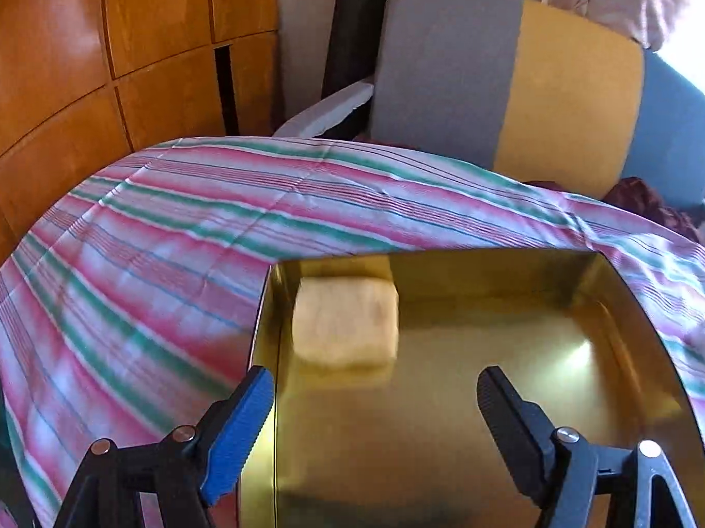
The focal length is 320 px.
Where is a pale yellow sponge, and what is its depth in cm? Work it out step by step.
Pixel: (345, 321)
Endpoints: (292, 322), (397, 322)
Span in pixels = 397 − 292 = 105 px
Physical span ≈ 6.4 cm
Distance = focal length × physical span / span in pixels = 320 × 6.4 / 105 = 19.5 cm
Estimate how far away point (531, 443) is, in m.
0.068
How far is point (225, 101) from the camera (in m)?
0.860
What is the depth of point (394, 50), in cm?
70.5
